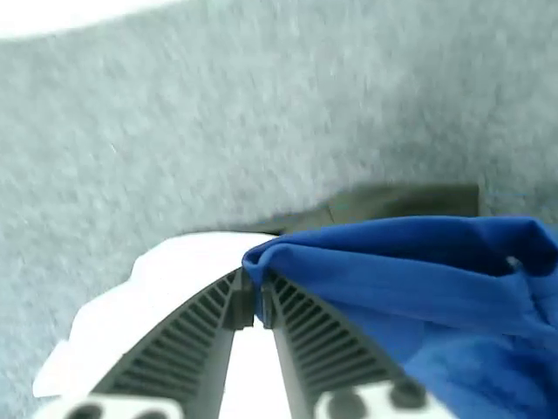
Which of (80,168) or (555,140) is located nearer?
(555,140)

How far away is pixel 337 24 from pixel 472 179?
0.158m

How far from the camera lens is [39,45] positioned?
383mm

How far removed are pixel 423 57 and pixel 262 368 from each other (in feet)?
0.811

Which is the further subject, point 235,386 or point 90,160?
point 90,160

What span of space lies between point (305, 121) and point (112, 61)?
0.630ft

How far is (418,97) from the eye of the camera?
28.7 cm

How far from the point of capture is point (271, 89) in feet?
1.035

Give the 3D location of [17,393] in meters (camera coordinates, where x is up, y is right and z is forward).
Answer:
(-0.155, -0.221, 0.332)

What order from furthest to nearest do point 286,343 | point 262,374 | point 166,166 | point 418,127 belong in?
1. point 166,166
2. point 418,127
3. point 262,374
4. point 286,343

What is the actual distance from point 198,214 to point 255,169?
0.058 metres

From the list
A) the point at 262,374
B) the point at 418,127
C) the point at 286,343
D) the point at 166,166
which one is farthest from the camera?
the point at 166,166

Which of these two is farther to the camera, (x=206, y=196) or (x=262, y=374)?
(x=206, y=196)

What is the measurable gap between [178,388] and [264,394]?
0.187 meters

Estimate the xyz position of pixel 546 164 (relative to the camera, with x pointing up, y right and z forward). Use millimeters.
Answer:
(30, 177, 260)

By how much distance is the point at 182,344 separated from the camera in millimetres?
95

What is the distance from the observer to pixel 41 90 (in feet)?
1.223

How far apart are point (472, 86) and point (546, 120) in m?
0.053

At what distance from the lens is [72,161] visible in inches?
13.79

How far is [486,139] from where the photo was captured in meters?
0.272

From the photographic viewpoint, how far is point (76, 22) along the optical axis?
1.234 ft

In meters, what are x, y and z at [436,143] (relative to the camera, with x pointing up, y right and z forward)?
(0.047, 0.112, 0.279)

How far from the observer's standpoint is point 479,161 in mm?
270
